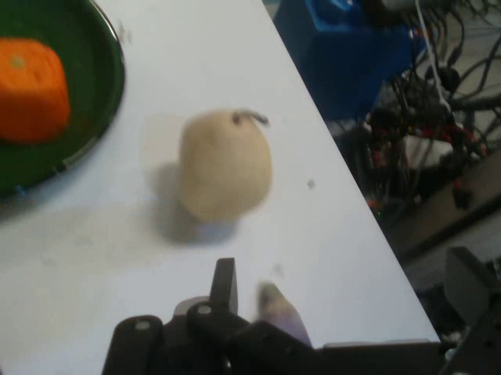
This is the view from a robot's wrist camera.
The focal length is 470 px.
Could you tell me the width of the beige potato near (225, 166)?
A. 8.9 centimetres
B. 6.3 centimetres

B.

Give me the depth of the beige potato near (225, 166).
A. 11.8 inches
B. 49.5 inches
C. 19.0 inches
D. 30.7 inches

A.

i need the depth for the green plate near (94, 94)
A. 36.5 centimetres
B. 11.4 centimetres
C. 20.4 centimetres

A.

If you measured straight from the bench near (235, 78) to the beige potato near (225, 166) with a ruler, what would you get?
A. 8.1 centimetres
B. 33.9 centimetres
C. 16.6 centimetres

C.

